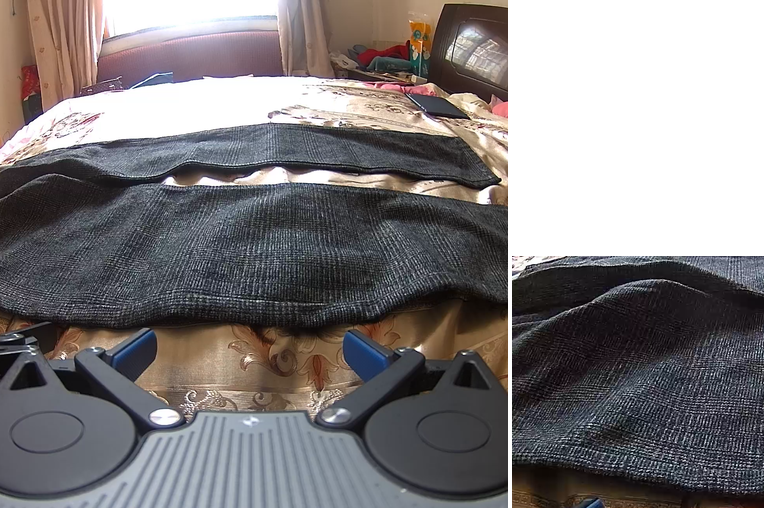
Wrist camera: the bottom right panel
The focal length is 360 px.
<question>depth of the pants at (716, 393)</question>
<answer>Approximately 21.9 cm</answer>
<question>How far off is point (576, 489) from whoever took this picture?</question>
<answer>Approximately 18.6 cm</answer>
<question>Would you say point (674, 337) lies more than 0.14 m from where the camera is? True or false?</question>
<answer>True</answer>
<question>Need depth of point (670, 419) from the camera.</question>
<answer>Approximately 20.6 cm</answer>
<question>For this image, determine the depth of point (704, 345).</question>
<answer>Approximately 26.4 cm</answer>
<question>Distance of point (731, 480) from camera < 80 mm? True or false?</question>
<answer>False</answer>
